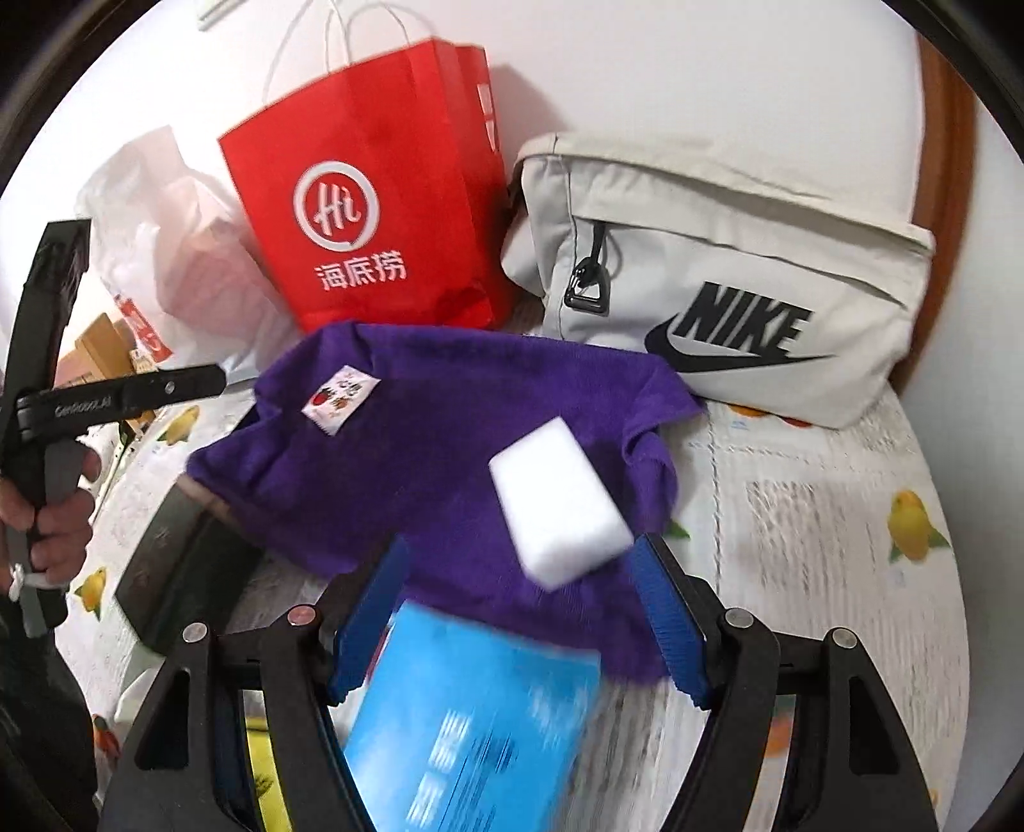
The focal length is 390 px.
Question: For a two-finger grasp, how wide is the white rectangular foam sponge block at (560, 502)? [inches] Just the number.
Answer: 2

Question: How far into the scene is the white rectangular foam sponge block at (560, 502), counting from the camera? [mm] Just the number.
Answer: 185

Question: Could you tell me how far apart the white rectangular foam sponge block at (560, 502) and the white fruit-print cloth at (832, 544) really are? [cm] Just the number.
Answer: 19

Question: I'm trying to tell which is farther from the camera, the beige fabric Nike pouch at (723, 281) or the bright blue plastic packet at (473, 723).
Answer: beige fabric Nike pouch

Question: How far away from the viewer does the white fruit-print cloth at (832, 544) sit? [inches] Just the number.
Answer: 7

